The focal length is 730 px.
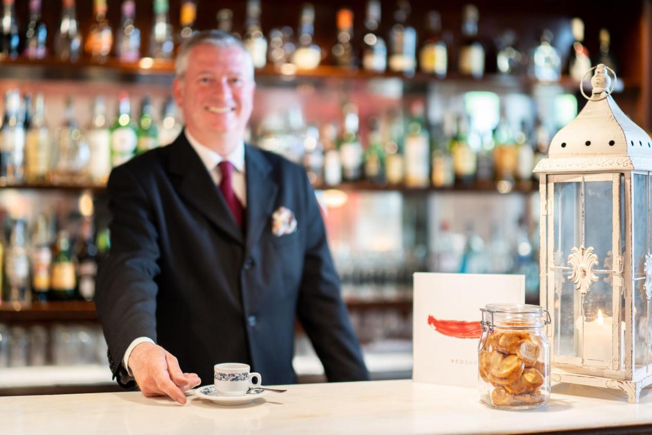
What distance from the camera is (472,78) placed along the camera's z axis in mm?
3246

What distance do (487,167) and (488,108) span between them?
410mm

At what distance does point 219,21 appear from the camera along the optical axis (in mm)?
3250

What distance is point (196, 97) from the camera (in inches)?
81.4

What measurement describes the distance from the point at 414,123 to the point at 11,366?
2085 mm

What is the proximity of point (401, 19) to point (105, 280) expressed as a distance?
7.30ft

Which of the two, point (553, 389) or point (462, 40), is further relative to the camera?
point (462, 40)

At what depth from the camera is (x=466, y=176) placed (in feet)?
10.9

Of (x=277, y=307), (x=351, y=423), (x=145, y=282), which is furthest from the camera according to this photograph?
(x=277, y=307)

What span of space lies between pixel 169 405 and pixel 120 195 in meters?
0.79

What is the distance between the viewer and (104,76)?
10.1 feet

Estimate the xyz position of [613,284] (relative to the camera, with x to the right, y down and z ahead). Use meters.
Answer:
(0.53, 0.12, 1.34)

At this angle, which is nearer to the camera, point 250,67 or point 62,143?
point 250,67

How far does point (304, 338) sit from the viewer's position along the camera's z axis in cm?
324

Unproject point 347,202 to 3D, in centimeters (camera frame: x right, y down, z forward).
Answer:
(10, -7, 352)

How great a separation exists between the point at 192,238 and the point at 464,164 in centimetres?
175

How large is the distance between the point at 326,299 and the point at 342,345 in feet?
0.49

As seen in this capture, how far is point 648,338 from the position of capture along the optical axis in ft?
4.54

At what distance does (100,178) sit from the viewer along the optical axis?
3.01 meters

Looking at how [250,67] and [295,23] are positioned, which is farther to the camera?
[295,23]

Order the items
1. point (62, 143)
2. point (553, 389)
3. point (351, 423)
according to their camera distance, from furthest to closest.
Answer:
point (62, 143)
point (553, 389)
point (351, 423)

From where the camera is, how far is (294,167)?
2186 mm

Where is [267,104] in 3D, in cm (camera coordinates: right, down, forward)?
(-27, -52, 338)
